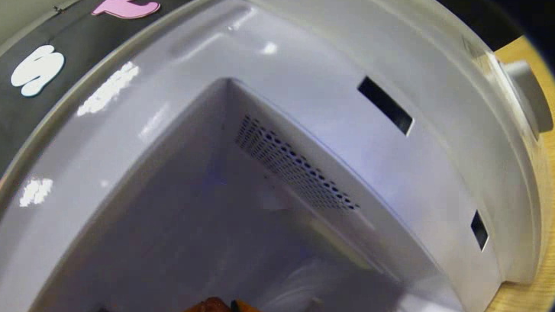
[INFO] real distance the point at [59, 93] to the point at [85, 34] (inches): 10.5
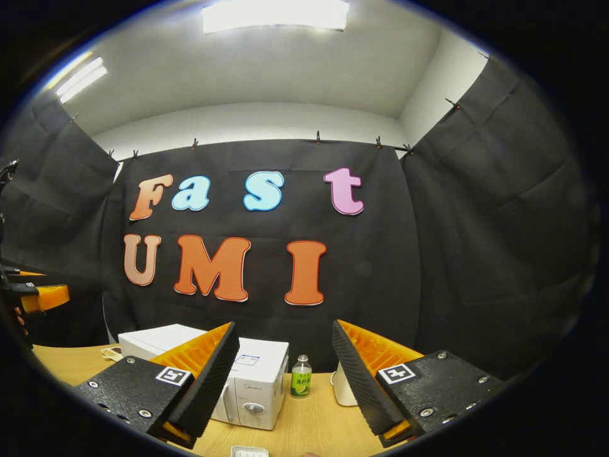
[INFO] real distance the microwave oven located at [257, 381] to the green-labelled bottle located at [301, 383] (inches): 10.7
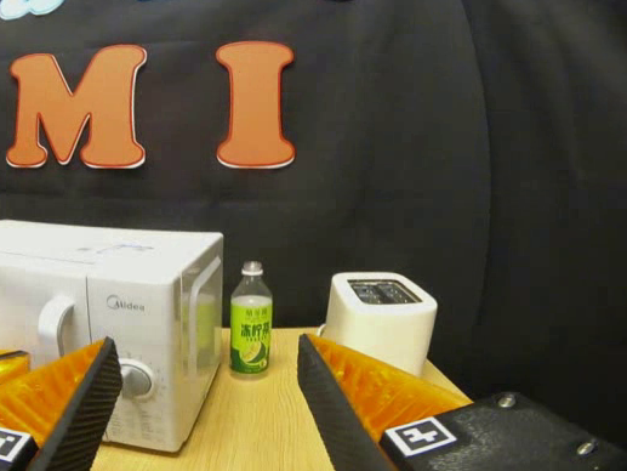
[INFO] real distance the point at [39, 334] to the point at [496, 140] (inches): 34.4
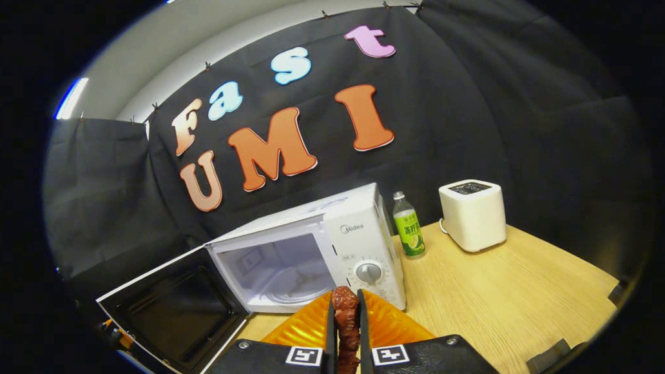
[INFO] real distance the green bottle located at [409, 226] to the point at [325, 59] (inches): 31.7
